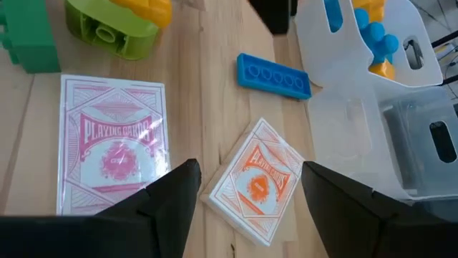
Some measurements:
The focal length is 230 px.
Printed on a clear overhead transparency and flipped over, which side of the pink card pack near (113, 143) would the green block near (26, 36) show up on, right or left?
Right

If the gripper must avoid moving toward the pink card pack, should it shift right or left in the camera image?
Right

If this photo were mirrored left to right, would the yellow block near (153, 10) end up on the right half?
Yes

Which way would a fan aimed from the green block near (26, 36) at the yellow block near (153, 10) push the air, left or right as seen by the camera?
Right

